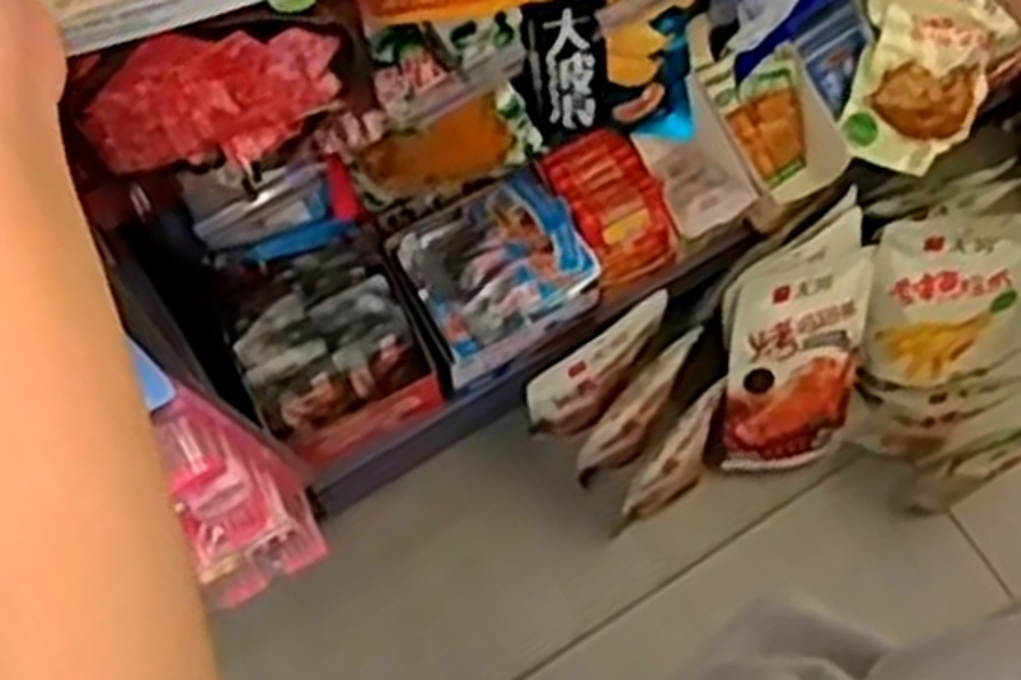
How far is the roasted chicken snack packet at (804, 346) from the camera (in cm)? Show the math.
Endpoints: (809, 261), (784, 471)
Real span ~ 22.1 cm
Apparent span = sqrt((809 - 784)**2 + (471 - 261)**2) = 211 px
Focal length ~ 1340 px
Distance = focal length * real span / apparent span = 1340 * 22.1 / 211 = 140.4 cm
